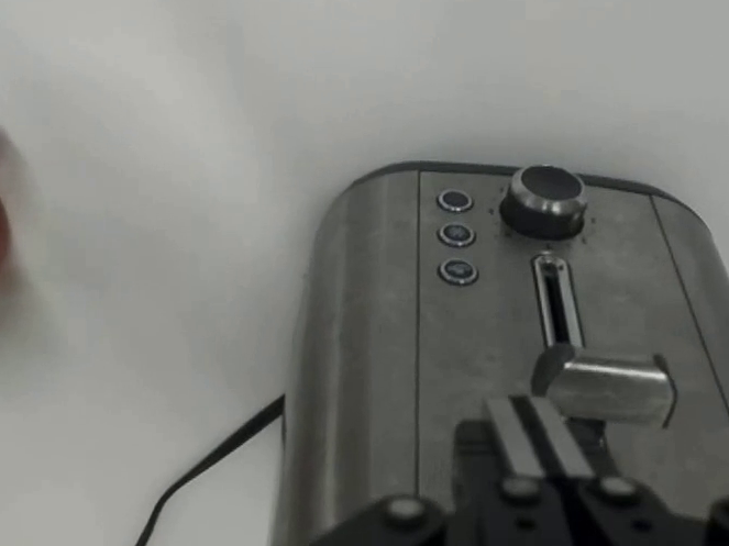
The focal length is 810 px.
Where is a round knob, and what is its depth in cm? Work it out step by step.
Position in the image: (545, 199)
Endpoints: (506, 195), (584, 210)
Apparent span = √((584 - 506)² + (210 - 195)²) = 79 px
Real span ≈ 2.5 cm
Distance from the camera = focal length · real span / apparent span = 810 · 2.5 / 79 = 25.6 cm
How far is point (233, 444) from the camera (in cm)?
40.7
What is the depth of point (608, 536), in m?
0.12
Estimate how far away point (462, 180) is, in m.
0.28
